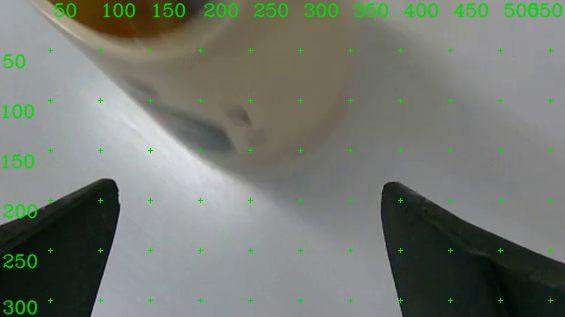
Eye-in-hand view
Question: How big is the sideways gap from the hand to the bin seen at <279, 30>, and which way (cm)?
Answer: Right 1.1 cm.

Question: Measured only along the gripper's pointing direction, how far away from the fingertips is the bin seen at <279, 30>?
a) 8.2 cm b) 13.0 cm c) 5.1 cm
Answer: a

